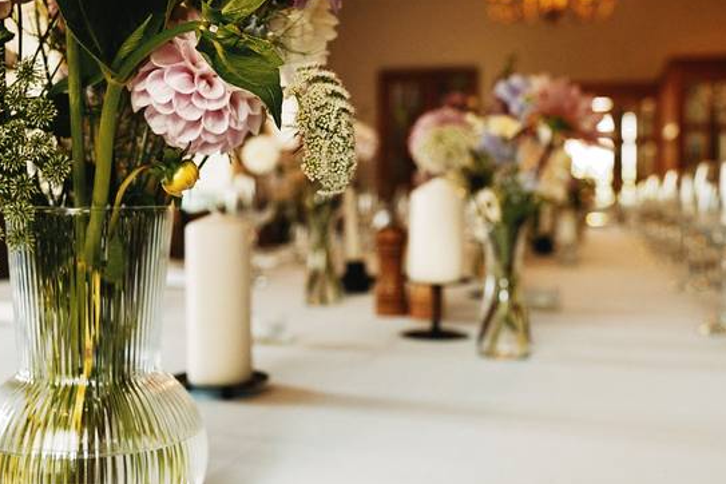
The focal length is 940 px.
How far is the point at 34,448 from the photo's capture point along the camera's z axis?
640 millimetres

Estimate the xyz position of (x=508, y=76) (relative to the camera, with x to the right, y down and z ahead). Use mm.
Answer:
(269, -305, 1725)

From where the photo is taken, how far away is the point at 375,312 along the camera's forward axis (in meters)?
1.93

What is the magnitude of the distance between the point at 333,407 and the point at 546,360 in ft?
1.50

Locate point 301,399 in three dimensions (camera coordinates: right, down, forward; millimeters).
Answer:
(-77, 194, 1175)

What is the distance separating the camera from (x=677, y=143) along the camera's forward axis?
27.4ft

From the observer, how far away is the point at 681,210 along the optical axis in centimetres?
300

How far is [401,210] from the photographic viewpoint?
9.19ft

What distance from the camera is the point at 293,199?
2.44m

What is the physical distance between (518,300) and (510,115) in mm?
387

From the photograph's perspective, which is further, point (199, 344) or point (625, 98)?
point (625, 98)

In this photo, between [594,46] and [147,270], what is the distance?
950 centimetres

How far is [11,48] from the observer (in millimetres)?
730

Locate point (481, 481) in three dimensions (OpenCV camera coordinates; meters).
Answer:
(0.11, 0.22, 0.87)

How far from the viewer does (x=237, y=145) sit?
645 mm

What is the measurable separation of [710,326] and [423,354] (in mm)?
622

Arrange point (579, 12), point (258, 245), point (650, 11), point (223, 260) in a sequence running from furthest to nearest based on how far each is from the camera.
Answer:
point (650, 11), point (579, 12), point (258, 245), point (223, 260)

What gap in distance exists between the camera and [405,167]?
403 inches

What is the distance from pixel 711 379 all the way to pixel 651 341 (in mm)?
311

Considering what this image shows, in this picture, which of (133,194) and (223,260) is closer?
(133,194)

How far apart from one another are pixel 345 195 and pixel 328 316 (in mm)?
488

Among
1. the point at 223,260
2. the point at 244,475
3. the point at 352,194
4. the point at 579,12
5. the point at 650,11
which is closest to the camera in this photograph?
the point at 244,475

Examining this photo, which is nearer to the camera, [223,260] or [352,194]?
[223,260]
